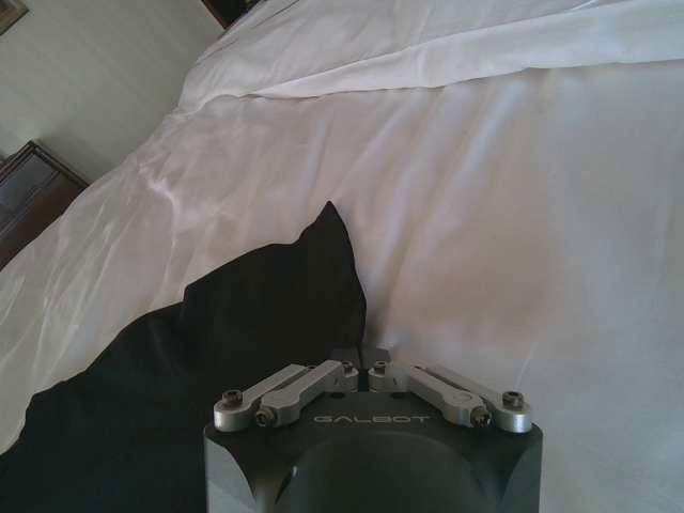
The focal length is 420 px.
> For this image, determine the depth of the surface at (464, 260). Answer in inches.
Roughly 8.7 inches.
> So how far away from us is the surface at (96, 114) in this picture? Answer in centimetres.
Close to 294.4 centimetres.
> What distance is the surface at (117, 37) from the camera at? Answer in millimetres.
Looks like 2880 millimetres.
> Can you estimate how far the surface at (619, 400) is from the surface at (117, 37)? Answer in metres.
It's about 3.561 metres.
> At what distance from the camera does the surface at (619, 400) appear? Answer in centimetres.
I'd estimate 14.3 centimetres.
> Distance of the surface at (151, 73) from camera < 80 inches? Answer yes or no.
No.
